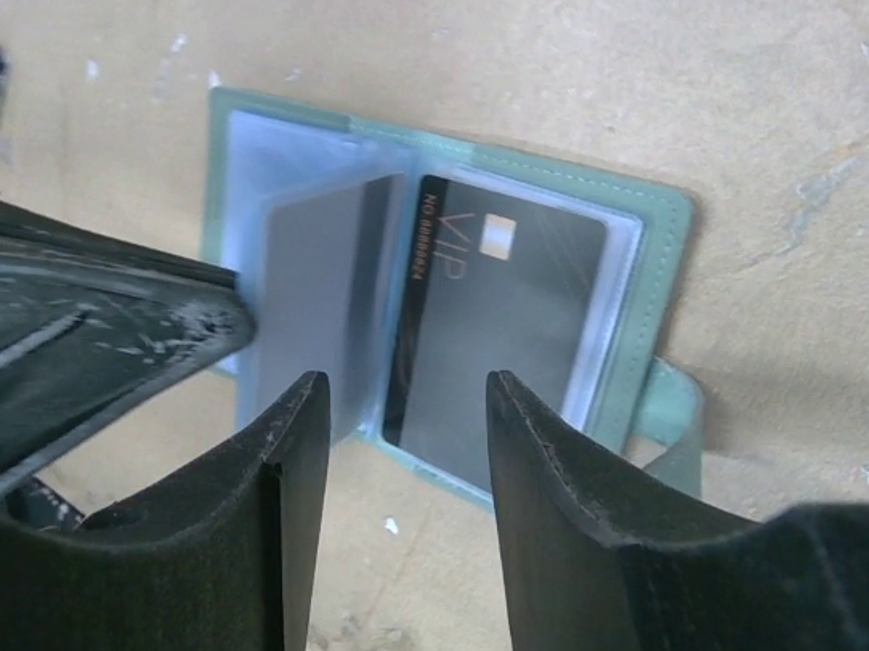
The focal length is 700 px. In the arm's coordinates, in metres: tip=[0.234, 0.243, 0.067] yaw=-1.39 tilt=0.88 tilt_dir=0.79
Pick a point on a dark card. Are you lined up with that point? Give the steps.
Dark card: pixel (507, 252)
Spot straight below the gripper: (515, 336)
Error right in the picture ≈ -0.003 m
Error up in the picture ≈ 0.023 m
Picture right, in the arm's axes = (cos(yaw), sin(yaw)) = (cos(-1.39), sin(-1.39)) = (0.180, -0.984)
Picture up, in the arm's axes = (-sin(yaw), cos(yaw)) = (0.984, 0.180)
Move = error right × picture right + error up × picture up = -0.003 × (0.180, -0.984) + 0.023 × (0.984, 0.180) = (0.022, 0.007) m
New position = tip + move = (0.234, 0.243) + (0.022, 0.007) = (0.256, 0.250) m
Length of the move = √(0.022² + 0.007²) = 0.023 m
Lined up (within 0.02 m)? 0.023 ≥ 0.02, so no
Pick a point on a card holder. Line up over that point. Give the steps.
Card holder: pixel (337, 276)
Spot straight below the gripper: (515, 336)
Error right in the picture ≈ -0.035 m
Error up in the picture ≈ 0.018 m
Picture right, in the arm's axes = (cos(yaw), sin(yaw)) = (cos(-1.39), sin(-1.39)) = (0.180, -0.984)
Picture up, in the arm's axes = (-sin(yaw), cos(yaw)) = (0.984, 0.180)
Move = error right × picture right + error up × picture up = -0.035 × (0.180, -0.984) + 0.018 × (0.984, 0.180) = (0.011, 0.038) m
New position = tip + move = (0.234, 0.243) + (0.011, 0.038) = (0.245, 0.281) m
Length of the move = √(0.011² + 0.038²) = 0.040 m
Lined up to begin with (within 0.02 m)? 0.040 ≥ 0.02, so no
